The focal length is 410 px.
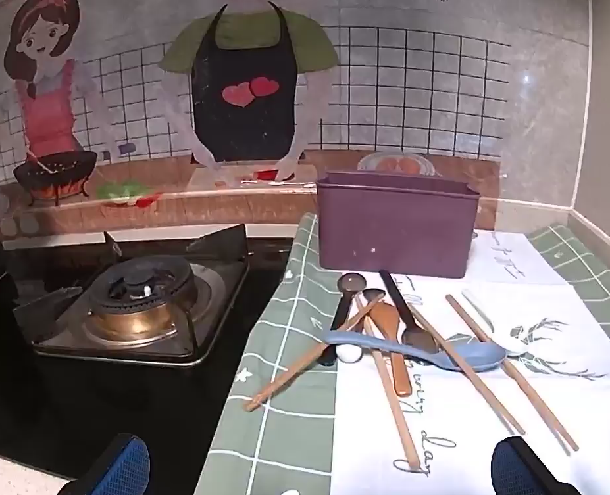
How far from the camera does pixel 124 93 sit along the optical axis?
1.963 feet

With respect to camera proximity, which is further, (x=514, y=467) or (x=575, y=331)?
(x=575, y=331)

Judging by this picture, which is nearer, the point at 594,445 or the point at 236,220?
the point at 594,445

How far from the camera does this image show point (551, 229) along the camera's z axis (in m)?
0.575

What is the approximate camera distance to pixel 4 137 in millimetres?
638

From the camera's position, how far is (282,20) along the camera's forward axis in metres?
0.536

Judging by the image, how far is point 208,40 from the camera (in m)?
0.556

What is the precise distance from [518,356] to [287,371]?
0.700 ft

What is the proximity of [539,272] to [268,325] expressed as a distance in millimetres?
376

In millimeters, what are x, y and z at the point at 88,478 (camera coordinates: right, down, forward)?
(-50, 49, 71)

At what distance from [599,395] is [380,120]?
1.538 ft

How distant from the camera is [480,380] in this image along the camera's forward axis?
0.285m

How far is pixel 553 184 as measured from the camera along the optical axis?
1.904 feet

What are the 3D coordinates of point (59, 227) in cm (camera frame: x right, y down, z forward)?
(-47.9, -5.7, 69.0)

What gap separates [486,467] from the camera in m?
0.218

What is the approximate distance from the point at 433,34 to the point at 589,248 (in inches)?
15.56

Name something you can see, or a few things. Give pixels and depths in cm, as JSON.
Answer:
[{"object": "blue spoon", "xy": [474, 360], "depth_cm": 30.7}, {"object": "brown wooden spoon", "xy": [389, 329], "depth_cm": 36.6}, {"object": "purple bin", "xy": [395, 224], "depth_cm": 45.5}, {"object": "gas stove", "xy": [140, 306], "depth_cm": 36.3}]

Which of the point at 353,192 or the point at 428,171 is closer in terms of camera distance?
the point at 353,192
